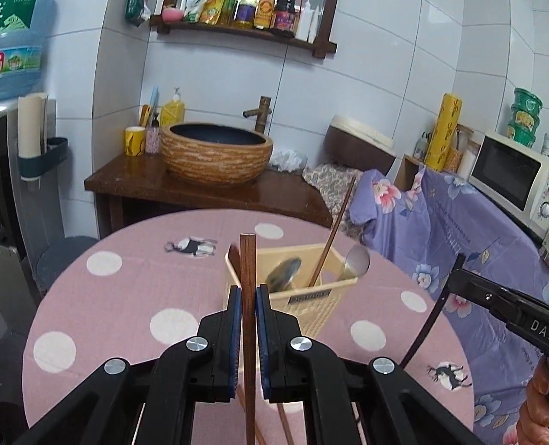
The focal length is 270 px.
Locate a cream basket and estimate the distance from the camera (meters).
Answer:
[304,303], 0.268 meters

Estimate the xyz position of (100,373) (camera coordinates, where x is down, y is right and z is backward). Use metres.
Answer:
(0.044, -0.048, -0.055)

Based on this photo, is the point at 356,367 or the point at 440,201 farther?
the point at 440,201

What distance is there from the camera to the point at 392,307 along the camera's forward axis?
48.9cm

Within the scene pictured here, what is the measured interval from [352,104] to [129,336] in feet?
3.842

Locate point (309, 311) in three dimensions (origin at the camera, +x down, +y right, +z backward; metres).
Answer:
(0.098, 0.040, -0.282)

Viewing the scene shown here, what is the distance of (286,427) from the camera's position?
246 millimetres

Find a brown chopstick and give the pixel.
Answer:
(248, 345)

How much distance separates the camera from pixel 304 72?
39.09 inches

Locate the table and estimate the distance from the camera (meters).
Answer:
(118, 303), 0.344 meters

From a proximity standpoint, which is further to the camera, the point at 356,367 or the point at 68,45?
the point at 68,45

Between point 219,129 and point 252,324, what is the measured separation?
0.986m

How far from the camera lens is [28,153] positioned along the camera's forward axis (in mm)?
446

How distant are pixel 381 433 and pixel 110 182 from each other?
834 millimetres

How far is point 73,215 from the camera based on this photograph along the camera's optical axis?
2.543 ft

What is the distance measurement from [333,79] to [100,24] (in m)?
0.922

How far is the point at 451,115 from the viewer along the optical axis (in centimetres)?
90.0

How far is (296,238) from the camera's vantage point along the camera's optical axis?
0.639 m

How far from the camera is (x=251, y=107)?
104.8 cm

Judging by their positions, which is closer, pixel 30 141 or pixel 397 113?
pixel 30 141
